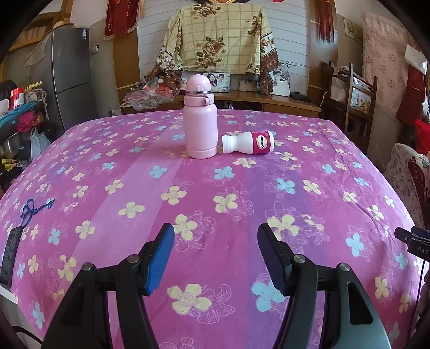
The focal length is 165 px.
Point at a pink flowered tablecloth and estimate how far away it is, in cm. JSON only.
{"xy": [135, 172], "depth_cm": 31.0}
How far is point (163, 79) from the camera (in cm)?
120.3
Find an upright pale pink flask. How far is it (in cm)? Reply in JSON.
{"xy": [201, 118], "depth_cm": 28.3}
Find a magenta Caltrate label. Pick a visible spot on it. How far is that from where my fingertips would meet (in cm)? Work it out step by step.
Where the fingertips would meet: at (214, 227), depth ≈ 13.1 cm
Magenta Caltrate label: at (263, 142), depth ≈ 31.9 cm
Ahead = object depth - fingertip depth = 31.9 - 13.1 = 18.8 cm
Right of the fingertips ≈ 10.0 cm
Down from the fingertips ≈ -12.1 cm
Distance = √(ahead² + right² + down²) = √(18.8² + 10.0² + (-12.1)²) = 24.5 cm
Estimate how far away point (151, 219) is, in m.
0.217
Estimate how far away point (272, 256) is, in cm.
8.4
